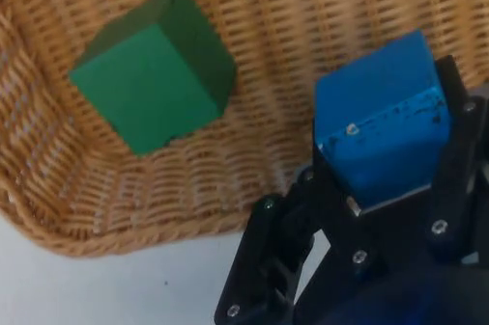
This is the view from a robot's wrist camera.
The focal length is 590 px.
1. With the gripper opened to 1 in, will the green block near (158, 69) fit between the fingers? (yes/no)
No
2. Camera-to-green block near (158, 69) range? Reply in plain English.
It's about 10.1 in away.
